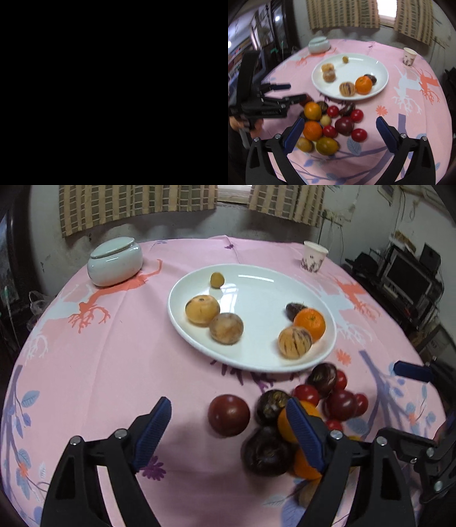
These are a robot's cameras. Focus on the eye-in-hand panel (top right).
How much jaw opening does the dark plum-coloured fruit at (344, 125) require (inches)?
about 1.5 in

The dark plum-coloured fruit at (344, 125) is how far from the camera (inches)?
about 6.3 in

